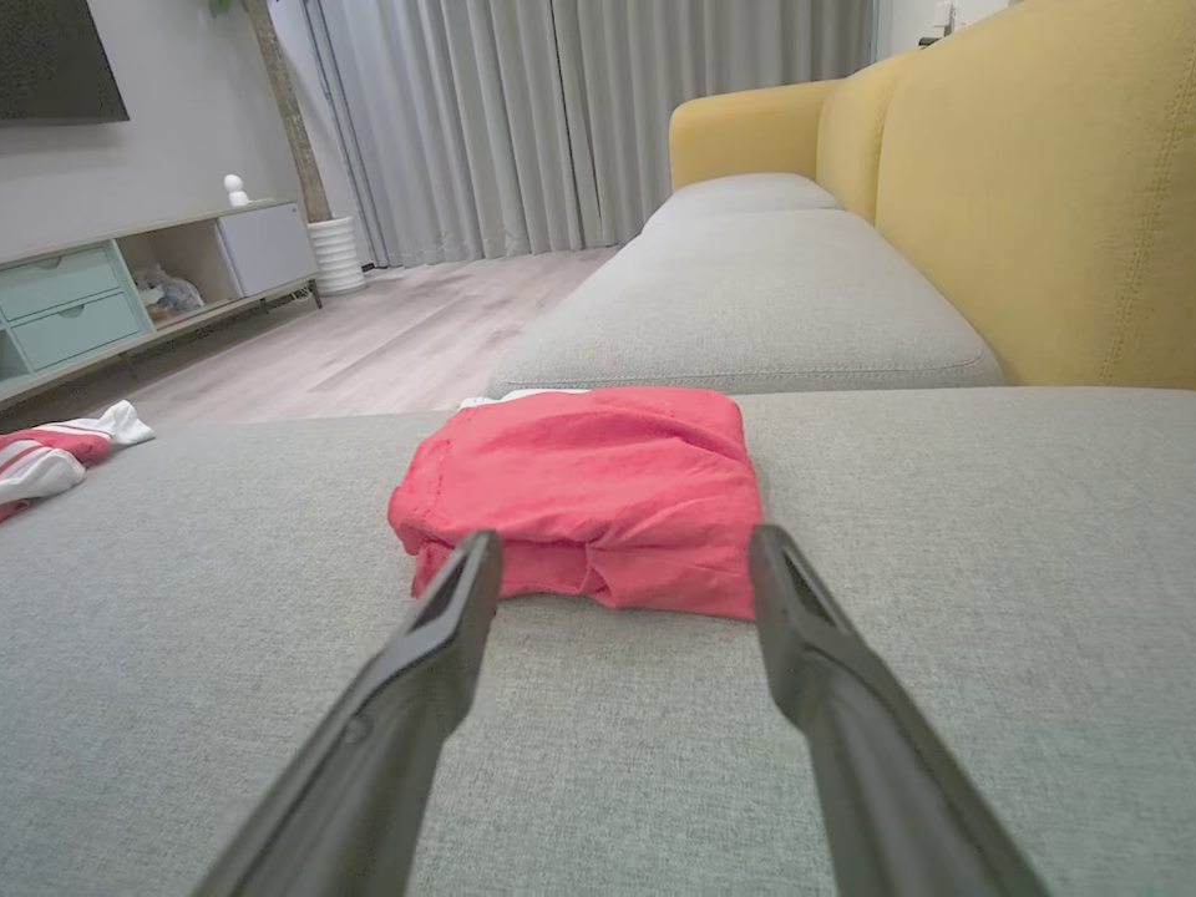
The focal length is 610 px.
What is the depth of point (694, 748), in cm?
19.7
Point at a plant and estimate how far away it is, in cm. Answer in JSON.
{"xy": [302, 151], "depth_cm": 303.2}
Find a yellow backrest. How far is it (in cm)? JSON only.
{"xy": [1144, 185], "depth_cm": 46.7}
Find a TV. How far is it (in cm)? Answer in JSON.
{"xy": [14, 57], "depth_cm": 187.2}
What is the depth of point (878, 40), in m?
2.770
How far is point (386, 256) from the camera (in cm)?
391.3
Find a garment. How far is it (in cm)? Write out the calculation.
Position in the image: (607, 471)
Endpoints: (403, 480), (760, 507)
Apparent size = √((760 - 403)² + (507 - 480)²) = 358 px
True size ≈ 15.8 cm
Distance from the camera = focal length × true size / apparent size = 610 × 15.8 / 358 = 26.9 cm
